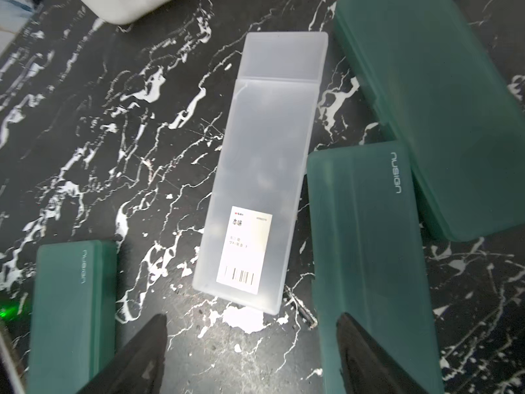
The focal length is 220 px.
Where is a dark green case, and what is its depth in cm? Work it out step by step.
Position in the image: (365, 255)
Edge pixels: (314, 280), (424, 266)
Apparent span = √((424 - 314)² + (280 - 266)²) = 111 px
Actual span ≈ 6.9 cm
Depth = focal length × actual span / apparent span = 220 × 6.9 / 111 = 13.7 cm
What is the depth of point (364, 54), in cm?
16.8
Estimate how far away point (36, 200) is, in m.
0.251
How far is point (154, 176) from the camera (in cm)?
22.1
